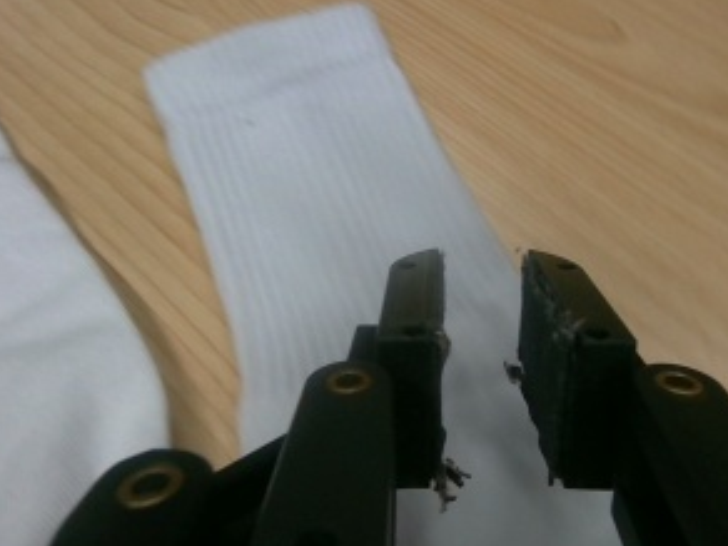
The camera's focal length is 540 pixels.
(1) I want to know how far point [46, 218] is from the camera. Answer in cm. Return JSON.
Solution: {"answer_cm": 15.1}
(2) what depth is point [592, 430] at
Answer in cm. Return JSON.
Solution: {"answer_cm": 7.3}
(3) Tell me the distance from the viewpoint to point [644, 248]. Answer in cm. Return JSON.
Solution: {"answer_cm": 14.4}
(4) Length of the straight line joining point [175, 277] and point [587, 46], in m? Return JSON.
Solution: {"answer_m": 0.147}
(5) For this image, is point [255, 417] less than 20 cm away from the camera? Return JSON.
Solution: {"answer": true}
